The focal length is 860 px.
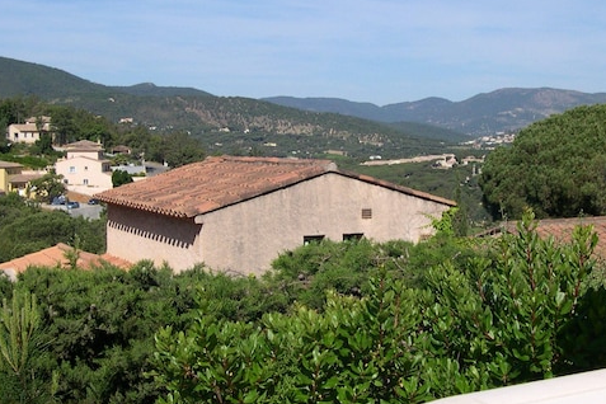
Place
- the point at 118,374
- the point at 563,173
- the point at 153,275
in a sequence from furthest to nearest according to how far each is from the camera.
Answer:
the point at 563,173
the point at 153,275
the point at 118,374

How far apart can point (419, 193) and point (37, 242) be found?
3448cm

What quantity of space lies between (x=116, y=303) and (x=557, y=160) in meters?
25.5

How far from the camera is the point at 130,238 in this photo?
18.6 meters

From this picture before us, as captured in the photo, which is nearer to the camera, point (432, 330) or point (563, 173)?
point (432, 330)

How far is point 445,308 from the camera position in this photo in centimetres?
406

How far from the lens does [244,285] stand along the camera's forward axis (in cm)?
750

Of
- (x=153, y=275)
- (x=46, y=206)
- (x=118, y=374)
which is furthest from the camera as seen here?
(x=46, y=206)

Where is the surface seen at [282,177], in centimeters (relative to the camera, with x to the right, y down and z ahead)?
(-40, -49, 1695)

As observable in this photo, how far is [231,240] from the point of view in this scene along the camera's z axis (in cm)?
1598

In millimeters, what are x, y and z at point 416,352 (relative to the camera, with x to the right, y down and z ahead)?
(518, 689, 3919)

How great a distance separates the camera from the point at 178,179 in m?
19.6

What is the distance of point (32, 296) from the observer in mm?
5908

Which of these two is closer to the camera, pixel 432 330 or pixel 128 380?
pixel 432 330

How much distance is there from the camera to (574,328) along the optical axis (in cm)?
348

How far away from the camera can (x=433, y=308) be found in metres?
4.05

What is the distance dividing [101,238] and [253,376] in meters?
44.4

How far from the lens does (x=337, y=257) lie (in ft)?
30.2

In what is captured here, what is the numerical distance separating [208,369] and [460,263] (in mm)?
4689

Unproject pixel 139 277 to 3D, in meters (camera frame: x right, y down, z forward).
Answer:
(-1.35, 0.62, 7.11)

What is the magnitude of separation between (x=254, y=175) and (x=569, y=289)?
14374 mm

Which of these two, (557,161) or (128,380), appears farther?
(557,161)

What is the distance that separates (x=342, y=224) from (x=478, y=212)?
74.2 feet
